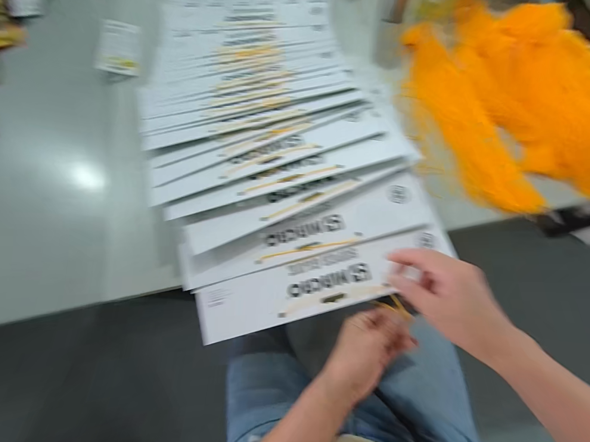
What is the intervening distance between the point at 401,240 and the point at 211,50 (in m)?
0.54

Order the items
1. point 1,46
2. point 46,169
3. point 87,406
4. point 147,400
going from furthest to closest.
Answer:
point 147,400
point 87,406
point 46,169
point 1,46

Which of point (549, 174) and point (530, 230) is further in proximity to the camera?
point (530, 230)

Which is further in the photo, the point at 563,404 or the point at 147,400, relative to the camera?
the point at 147,400

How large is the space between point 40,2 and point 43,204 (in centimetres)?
56.1

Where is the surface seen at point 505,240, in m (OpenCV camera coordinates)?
(1.242, 0.116, 1.522)

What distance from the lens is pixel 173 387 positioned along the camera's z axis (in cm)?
138.1

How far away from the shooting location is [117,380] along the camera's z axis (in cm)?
120.8

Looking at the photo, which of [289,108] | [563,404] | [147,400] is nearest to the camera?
[563,404]

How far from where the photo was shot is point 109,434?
1.17 m

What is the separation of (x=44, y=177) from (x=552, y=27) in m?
1.28

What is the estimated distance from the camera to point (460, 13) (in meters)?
0.56

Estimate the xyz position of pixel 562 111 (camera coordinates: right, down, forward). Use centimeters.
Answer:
(43.8, -18.0, 42.2)

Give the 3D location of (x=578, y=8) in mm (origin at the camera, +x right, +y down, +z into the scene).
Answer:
(612, -457, 554)

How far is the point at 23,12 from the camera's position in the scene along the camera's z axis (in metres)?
0.61

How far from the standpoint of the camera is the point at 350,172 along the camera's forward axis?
1.263 ft

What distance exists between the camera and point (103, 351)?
116.1 centimetres

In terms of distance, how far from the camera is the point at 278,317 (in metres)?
0.35

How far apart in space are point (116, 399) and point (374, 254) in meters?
1.48

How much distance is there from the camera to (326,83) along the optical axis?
1.485ft

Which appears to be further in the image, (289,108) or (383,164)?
(289,108)

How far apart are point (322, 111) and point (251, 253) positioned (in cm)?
25.9

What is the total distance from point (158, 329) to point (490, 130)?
1.58 meters
